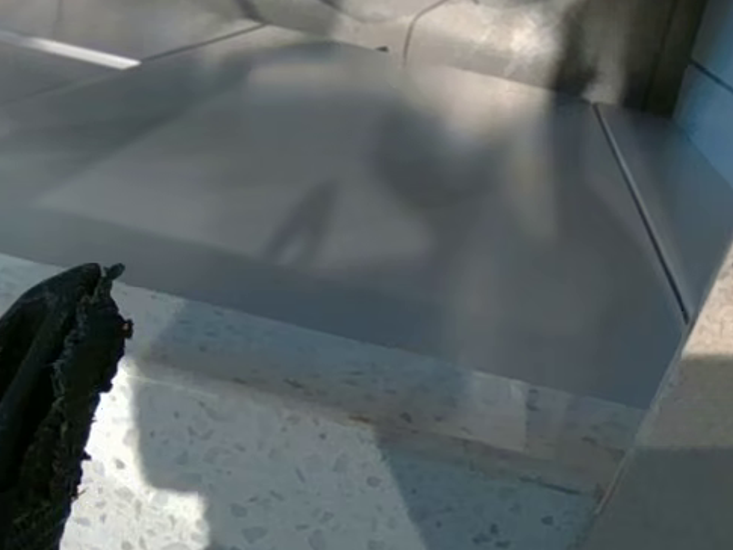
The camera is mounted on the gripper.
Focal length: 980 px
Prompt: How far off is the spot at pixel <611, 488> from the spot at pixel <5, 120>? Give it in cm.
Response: ~32.6 centimetres

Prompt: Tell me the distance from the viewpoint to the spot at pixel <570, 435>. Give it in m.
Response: ~0.196 metres

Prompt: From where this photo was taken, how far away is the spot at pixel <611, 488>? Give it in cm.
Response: ~17.7 centimetres

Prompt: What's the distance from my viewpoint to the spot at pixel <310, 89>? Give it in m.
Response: ~0.618 metres

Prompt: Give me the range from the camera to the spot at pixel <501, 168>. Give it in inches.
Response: ~20.5 inches

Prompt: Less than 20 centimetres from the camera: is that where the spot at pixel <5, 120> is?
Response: No

